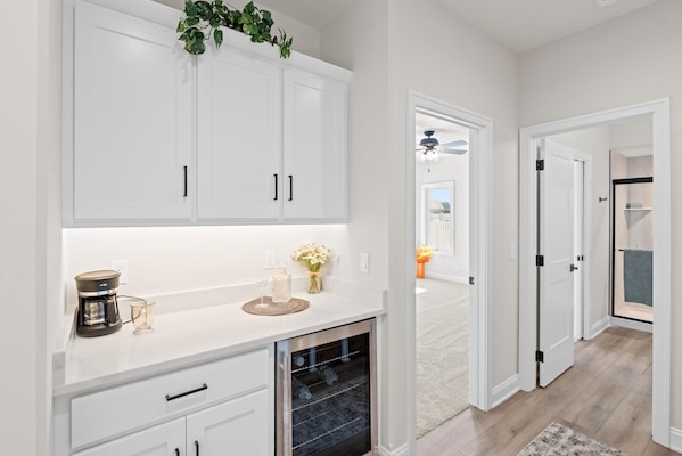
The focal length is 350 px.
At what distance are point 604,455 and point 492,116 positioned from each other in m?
2.39

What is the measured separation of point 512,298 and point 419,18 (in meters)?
2.26

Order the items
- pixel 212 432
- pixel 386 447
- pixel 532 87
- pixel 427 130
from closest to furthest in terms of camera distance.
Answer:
pixel 212 432, pixel 386 447, pixel 532 87, pixel 427 130

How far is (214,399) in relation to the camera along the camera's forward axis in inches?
56.0

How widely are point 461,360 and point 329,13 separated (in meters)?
3.31

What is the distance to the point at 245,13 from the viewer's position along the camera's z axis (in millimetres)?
1743

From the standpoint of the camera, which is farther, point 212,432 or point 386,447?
point 386,447

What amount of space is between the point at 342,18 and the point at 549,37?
1.69 metres

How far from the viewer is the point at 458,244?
7.66 meters

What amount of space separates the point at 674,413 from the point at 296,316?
2483mm

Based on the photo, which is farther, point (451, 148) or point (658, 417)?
point (451, 148)

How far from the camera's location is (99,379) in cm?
116

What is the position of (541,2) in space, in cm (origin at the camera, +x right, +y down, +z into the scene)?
(132, -148, 231)

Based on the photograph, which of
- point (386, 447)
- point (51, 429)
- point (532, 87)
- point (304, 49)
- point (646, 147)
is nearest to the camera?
point (51, 429)

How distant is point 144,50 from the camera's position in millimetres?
1543

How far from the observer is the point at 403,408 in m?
2.09

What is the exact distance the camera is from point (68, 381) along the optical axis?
3.67 feet

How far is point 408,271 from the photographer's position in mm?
2110

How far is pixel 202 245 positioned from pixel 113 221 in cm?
60

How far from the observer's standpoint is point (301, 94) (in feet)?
6.73

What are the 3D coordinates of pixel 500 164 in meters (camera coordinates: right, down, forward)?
(1.28, -0.51, 2.80)

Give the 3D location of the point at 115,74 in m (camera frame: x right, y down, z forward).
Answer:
(-0.97, -0.66, 1.47)

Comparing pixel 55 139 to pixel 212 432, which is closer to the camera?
pixel 55 139
